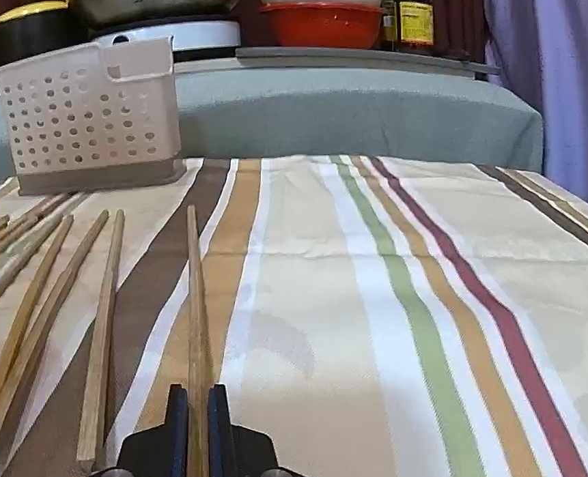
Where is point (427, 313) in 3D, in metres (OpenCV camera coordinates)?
(0.063, 0.032, 0.186)

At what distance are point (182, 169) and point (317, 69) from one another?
0.27 metres

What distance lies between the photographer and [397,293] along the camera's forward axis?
0.20 metres

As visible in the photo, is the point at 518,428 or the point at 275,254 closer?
the point at 518,428

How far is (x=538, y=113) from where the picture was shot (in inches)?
20.52

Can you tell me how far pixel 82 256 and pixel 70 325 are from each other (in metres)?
0.07

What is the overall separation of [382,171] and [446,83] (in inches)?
9.47

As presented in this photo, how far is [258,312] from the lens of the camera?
186 millimetres

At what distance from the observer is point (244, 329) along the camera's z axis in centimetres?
17.3

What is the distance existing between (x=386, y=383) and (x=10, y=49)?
779 mm

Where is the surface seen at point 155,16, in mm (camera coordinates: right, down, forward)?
(-185, -340, 543)

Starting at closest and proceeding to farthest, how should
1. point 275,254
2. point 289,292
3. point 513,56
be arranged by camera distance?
1. point 289,292
2. point 275,254
3. point 513,56

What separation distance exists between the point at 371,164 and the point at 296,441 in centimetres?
36.4

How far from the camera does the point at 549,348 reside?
162 millimetres

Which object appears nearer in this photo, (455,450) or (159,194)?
(455,450)

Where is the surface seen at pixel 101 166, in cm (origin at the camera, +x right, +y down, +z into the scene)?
(-18.3, -7.4, 37.5)

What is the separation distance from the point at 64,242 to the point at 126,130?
0.15 m

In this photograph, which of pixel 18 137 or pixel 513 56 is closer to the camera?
pixel 18 137

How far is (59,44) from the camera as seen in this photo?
617mm

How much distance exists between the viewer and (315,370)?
15.1 centimetres

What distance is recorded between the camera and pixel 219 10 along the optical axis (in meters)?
0.60

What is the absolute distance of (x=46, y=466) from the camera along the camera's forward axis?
0.329 ft

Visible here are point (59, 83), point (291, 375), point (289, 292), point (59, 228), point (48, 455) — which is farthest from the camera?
point (59, 83)
